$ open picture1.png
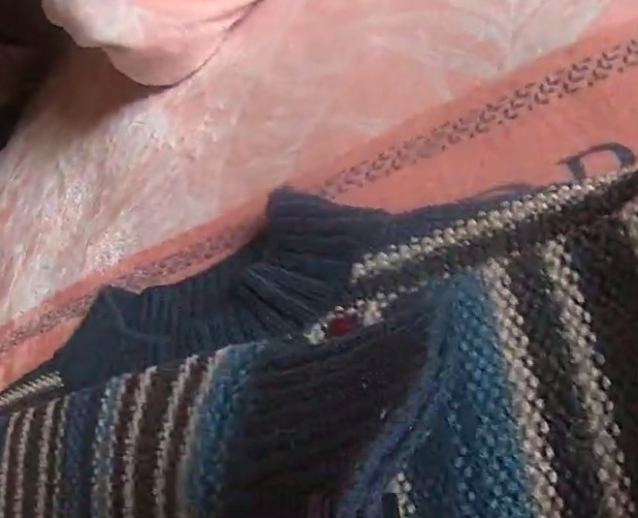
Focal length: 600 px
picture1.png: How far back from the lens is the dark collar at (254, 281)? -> Roughly 240 millimeters.
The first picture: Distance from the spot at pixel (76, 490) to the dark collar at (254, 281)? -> Roughly 127 millimeters.
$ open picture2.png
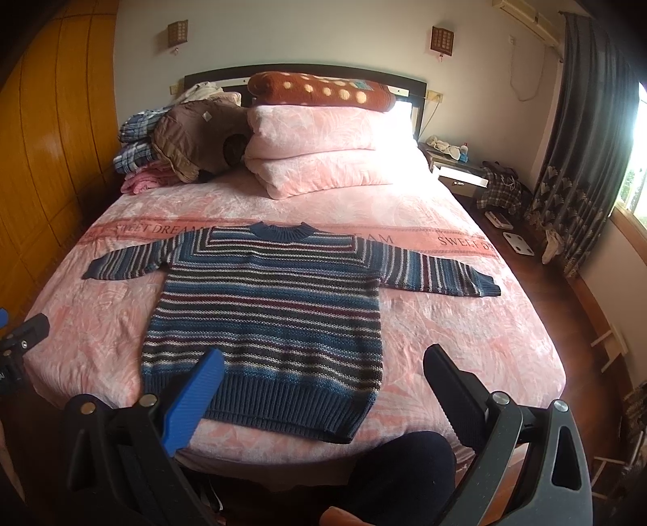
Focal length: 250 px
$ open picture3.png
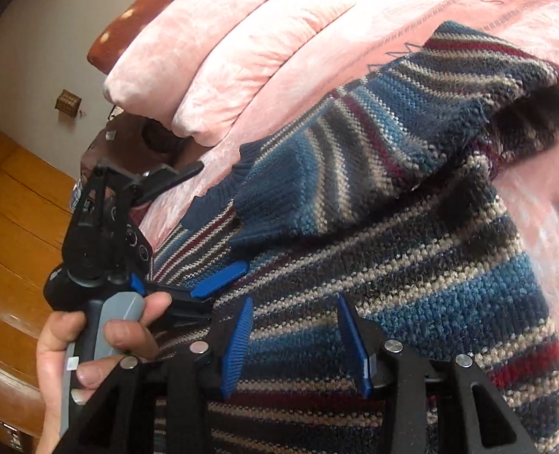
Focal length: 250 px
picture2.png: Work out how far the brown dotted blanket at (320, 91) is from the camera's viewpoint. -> Roughly 722 millimeters.
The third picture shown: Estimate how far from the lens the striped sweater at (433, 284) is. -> Roughly 98 millimeters.
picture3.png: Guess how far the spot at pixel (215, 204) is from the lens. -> Roughly 334 millimeters.
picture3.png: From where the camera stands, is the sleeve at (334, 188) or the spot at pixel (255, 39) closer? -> The sleeve at (334, 188).
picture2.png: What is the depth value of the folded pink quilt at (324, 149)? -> Roughly 855 millimeters.
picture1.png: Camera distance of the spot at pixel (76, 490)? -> Roughly 242 millimeters.
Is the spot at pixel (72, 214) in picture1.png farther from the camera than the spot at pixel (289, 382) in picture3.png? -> Yes.
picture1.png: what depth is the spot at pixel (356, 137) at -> Roughly 269 millimeters.
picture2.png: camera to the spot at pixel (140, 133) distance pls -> Roughly 802 millimeters.
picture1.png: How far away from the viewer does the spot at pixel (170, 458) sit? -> Roughly 211 millimeters.
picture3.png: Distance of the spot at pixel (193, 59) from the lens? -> Roughly 426 millimeters.
